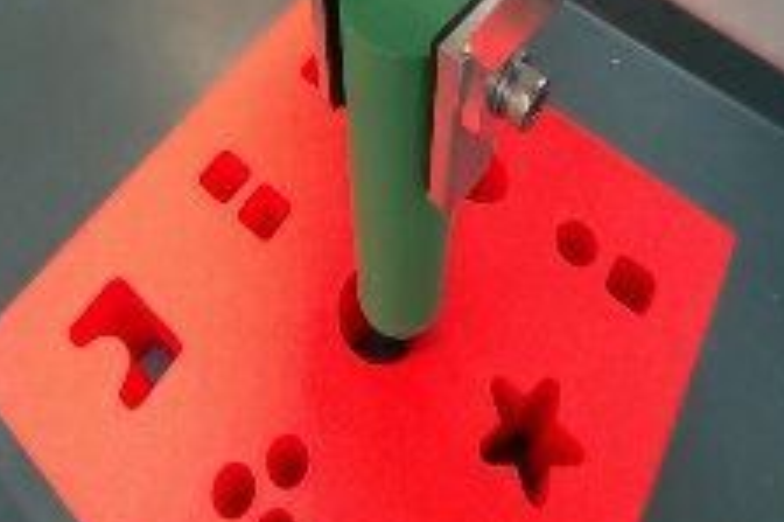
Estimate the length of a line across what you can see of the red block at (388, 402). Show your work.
True size ≈ 23.8 cm
Edge pixels: (58, 260), (643, 512)
Size in the image = √((643 − 58)² + (512 − 260)²) = 637 px
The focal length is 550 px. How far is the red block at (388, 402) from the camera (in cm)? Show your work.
Distance = focal length × true size ÷ size in the image = 550 × 23.8 ÷ 637 = 20.5 cm
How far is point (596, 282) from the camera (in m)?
0.226
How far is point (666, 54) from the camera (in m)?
0.349
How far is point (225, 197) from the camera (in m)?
0.262
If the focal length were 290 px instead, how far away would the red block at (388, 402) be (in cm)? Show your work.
Distance = focal length × true size ÷ size in the image = 290 × 23.8 ÷ 637 = 10.8 cm
